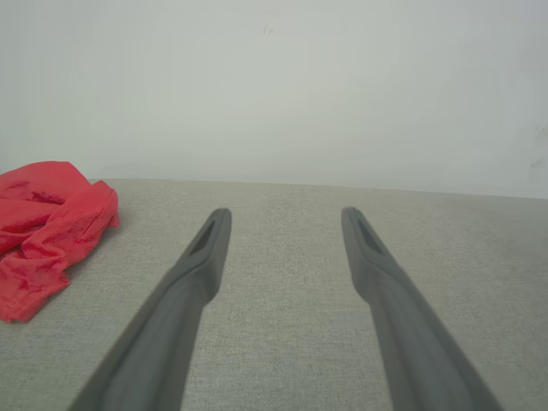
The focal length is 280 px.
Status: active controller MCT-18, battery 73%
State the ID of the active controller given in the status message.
The active controller is MCT-18.

Depth check: which is nearer the camera, the spot at pixel column 355, row 157 or the spot at pixel column 329, row 16? Answer in a sentence.
Comparing the spot at pixel column 355, row 157 and the spot at pixel column 329, row 16, the smaller distance from the camera belongs to the spot at pixel column 329, row 16.

Check whether the distance from the camera to the wall @ column 298, row 86 exceeds 89 cm.
No

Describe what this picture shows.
Two grey gripper fingers reach over a mostly bare greyish surface, with a crumpled red cloth on the left and a plain pale wall behind.

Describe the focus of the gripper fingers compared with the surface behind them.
fingers slightly blurry, surface sharper

Which object has the greater depth, the spot at pixel column 72, row 146 or the spot at pixel column 84, row 52? Answer in a sentence.
Between the spot at pixel column 72, row 146 and the spot at pixel column 84, row 52, the object deeper in the scene is the spot at pixel column 72, row 146.

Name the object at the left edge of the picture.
a crumpled red cloth

